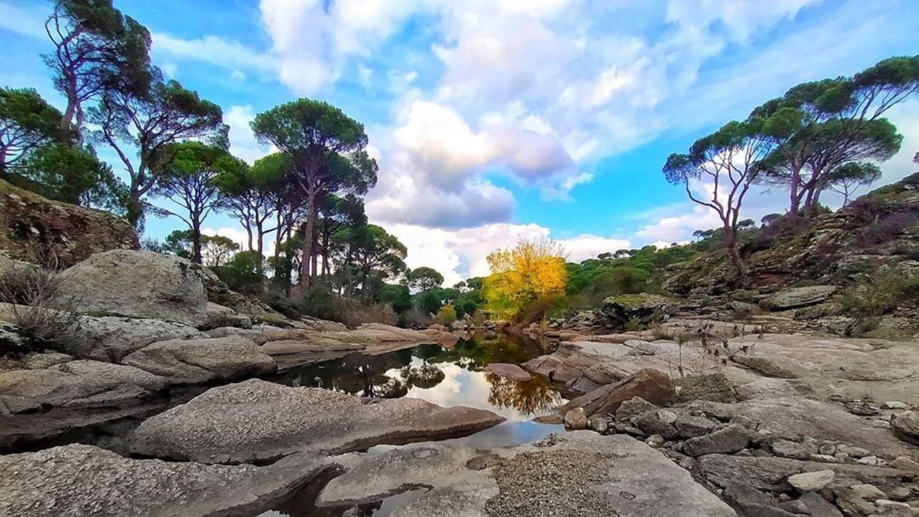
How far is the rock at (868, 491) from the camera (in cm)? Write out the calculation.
Edge pixels: (849, 487), (887, 495)
Actual size ≈ 35.4 cm
Size in the image = √((887 - 849)² + (495 - 487)²) = 39 px
Focal length ≈ 390 px
Depth = focal length × actual size / size in the image = 390 × 35.4 / 39 = 354.0 cm
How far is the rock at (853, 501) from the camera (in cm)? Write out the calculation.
Edge pixels: (836, 490), (873, 514)
Actual size ≈ 39.0 cm
Size in the image = √((873 - 836)² + (514 - 490)²) = 44 px
Depth = focal length × actual size / size in the image = 390 × 39.0 / 44 = 345.7 cm
